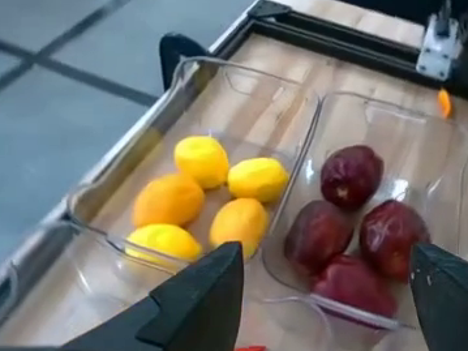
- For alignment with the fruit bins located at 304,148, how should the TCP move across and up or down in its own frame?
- 1 millimeter right; 68 millimeters down
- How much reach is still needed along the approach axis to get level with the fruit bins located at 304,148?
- approximately 387 millimeters
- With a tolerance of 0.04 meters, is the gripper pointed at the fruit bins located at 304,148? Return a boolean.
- false
